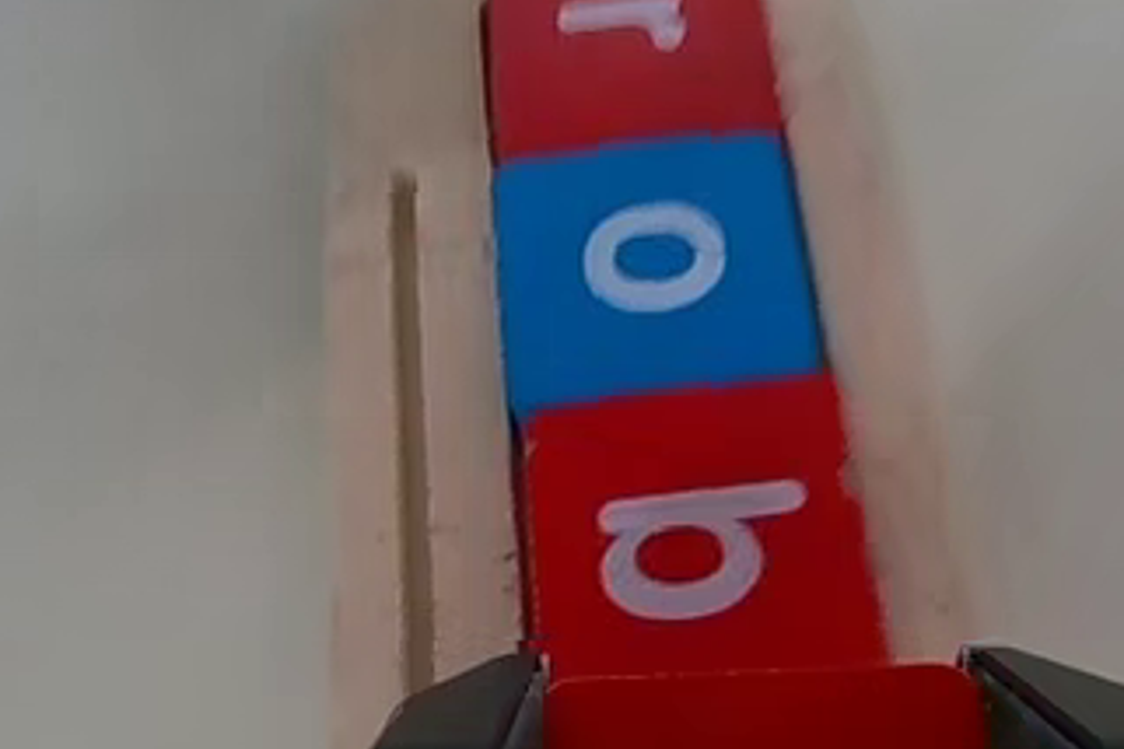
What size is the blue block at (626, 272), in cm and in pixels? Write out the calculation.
Real span ~ 3.3 cm
Edges: (502, 292), (803, 244)
Apparent span = sqrt((803 - 502)**2 + (292 - 244)**2) = 305 px
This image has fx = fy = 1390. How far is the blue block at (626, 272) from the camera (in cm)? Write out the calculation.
Distance from the camera = focal length * real span / apparent span = 1390 * 3.3 / 305 = 15.0 cm
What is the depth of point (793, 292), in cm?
14.7
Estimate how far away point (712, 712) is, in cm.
9.4
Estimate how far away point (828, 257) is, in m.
0.163
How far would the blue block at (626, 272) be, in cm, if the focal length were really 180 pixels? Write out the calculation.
Distance from the camera = focal length * real span / apparent span = 180 * 3.3 / 305 = 1.9 cm
